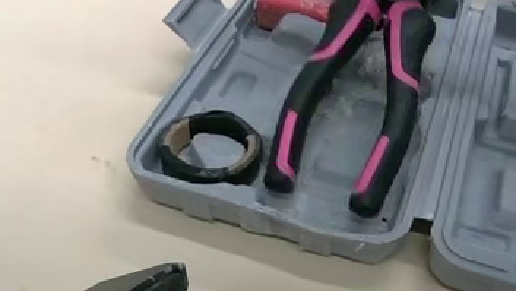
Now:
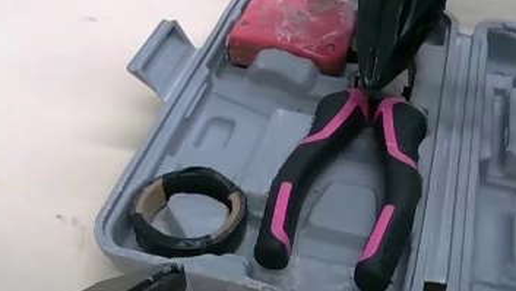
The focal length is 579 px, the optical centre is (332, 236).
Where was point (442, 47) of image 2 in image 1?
[453, 20]
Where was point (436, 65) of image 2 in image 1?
[445, 35]
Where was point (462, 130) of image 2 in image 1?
[463, 94]
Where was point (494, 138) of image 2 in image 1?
[493, 104]
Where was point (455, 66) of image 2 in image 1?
[463, 37]
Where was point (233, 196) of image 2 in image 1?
[250, 137]
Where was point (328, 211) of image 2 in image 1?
[333, 156]
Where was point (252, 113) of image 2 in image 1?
[272, 69]
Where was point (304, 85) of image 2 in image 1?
hidden
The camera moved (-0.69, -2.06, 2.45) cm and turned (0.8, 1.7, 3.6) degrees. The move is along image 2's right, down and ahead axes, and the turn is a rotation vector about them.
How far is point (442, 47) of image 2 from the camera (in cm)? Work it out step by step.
Same point in image 1: (453, 20)
Lens distortion: small
With the camera's turn undone = (453, 20) rotated by (-0.8, -1.7, -3.6) degrees = (421, 24)
Shift in y = 24 − 47 = -23 px
Pixels from centre = 24 − 236 = -212 px
Depth = (focal length × move down − pixels from centre × move ahead) / shift = (579 × (-2.06) − (-212) × 2.45) / (-23) = (-1192.74 − (-519.4)) / (-23) = -673.34 / (-23) = 29.3 cm
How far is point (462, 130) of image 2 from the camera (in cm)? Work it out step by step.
Same point in image 1: (463, 94)
Lens distortion: small
With the camera's turn undone = (463, 94) rotated by (-0.8, -1.7, -3.6) degrees = (436, 96)
Shift in y = 96 − 130 = -34 px
Pixels from centre = 96 − 236 = -140 px
Depth = (focal length × move down − pixels from centre × move ahead) / shift = (579 × (-2.06) − (-140) × 2.45) / (-34) = (-1192.74 − (-343)) / (-34) = -849.74 / (-34) = 25.0 cm
